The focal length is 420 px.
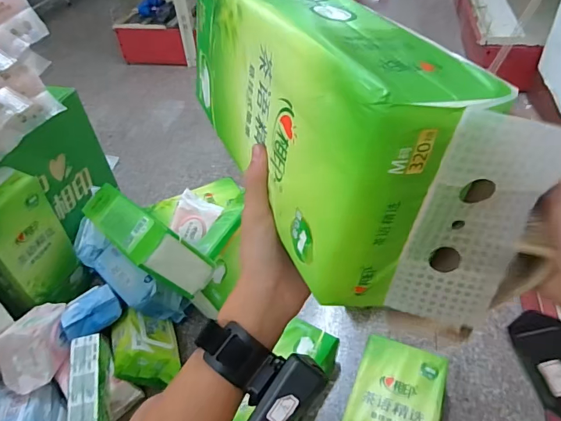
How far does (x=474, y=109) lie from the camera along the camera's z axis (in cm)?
20.4

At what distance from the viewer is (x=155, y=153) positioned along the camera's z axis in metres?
1.549

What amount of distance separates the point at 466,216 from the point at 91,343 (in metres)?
0.771

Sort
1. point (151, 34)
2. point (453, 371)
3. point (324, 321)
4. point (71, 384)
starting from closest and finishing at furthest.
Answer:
point (71, 384) → point (453, 371) → point (324, 321) → point (151, 34)

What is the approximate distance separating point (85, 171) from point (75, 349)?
53.6cm

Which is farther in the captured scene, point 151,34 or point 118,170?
point 151,34

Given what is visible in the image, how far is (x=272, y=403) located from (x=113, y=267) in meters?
0.707

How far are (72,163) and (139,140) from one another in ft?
1.726

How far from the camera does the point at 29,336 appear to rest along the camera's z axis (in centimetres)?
78.7

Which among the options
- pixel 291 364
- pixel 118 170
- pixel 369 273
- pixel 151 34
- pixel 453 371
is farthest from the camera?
pixel 151 34

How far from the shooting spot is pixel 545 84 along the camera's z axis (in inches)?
58.56

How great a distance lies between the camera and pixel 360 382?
0.781 m

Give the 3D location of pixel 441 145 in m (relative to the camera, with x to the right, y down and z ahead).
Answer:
(0.082, -0.033, 0.213)

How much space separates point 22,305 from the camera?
942 millimetres

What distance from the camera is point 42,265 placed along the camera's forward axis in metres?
0.959

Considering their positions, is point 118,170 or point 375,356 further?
point 118,170

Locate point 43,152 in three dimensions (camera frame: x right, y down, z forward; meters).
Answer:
(-0.566, -0.140, 1.003)

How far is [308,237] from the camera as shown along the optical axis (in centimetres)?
28.2

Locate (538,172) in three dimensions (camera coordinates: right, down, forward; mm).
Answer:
(138, -20, 224)

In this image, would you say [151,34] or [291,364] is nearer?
[291,364]

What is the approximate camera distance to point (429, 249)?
26.2 cm

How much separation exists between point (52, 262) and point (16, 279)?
88 mm

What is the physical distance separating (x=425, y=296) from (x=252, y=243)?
0.440 feet
